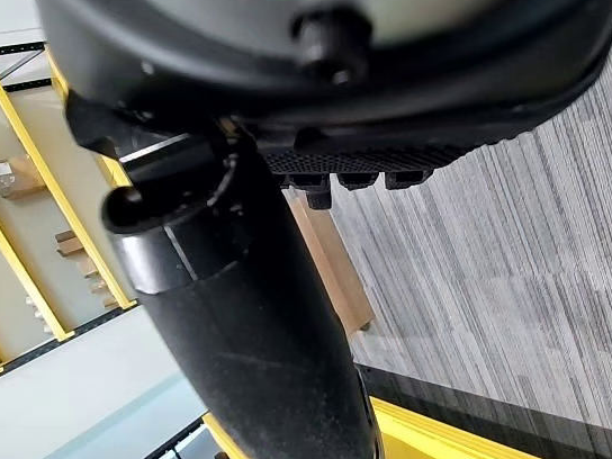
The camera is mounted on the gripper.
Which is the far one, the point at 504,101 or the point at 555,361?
point at 555,361

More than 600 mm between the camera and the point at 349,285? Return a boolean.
true

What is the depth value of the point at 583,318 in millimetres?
625

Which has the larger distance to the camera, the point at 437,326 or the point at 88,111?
point at 437,326

